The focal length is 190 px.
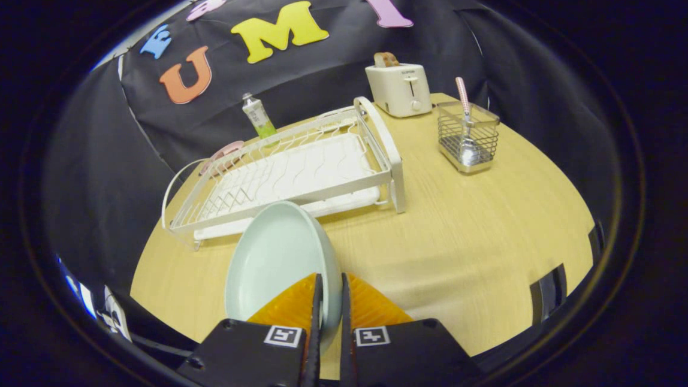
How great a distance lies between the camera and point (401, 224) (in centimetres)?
23.7

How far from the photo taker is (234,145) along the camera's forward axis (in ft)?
2.135

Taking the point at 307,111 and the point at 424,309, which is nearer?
the point at 424,309

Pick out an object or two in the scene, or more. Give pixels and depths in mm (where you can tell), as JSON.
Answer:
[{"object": "white wire dish rack", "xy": [298, 171]}, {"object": "cream toaster", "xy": [399, 90], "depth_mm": 396}, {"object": "pale green plate", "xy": [274, 261]}, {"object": "wooden worktop", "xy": [484, 237], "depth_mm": 183}, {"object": "square wire basket", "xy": [469, 140]}]

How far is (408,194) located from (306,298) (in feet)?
0.722

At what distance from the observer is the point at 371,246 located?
222 mm

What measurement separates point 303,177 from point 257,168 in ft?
0.555

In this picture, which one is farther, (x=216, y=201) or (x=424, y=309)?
(x=216, y=201)

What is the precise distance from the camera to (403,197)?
22.7 centimetres

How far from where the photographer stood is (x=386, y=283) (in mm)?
179

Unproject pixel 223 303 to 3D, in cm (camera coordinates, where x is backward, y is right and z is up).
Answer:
(-19.5, -17.4, -18.4)

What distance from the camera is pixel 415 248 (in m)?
0.205

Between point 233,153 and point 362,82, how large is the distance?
21.91 inches

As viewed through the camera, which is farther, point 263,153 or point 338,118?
point 263,153

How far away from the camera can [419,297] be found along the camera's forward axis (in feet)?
0.511

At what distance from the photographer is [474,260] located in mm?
167

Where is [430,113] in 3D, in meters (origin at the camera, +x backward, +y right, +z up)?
(-0.464, 0.246, 0.261)

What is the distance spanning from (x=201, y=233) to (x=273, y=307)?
300 mm
